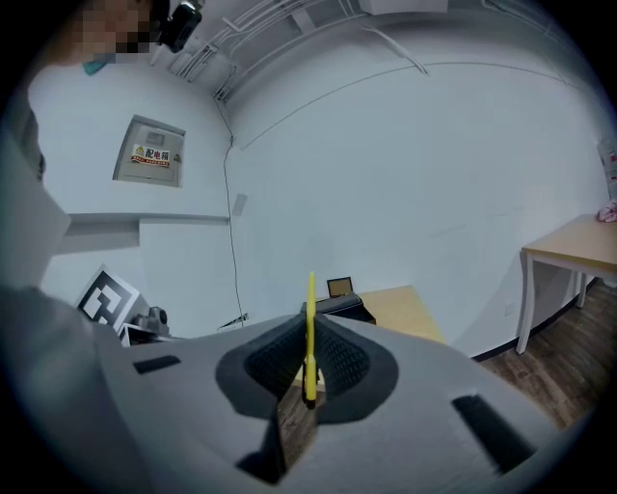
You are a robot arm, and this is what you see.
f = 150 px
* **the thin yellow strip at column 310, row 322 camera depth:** 10.8 cm
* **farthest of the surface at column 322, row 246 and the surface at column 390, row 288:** the surface at column 322, row 246
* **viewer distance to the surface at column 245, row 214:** 116.9 cm
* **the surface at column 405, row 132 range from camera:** 62.4 cm
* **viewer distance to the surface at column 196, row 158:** 89.1 cm
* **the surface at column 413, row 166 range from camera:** 63.4 cm
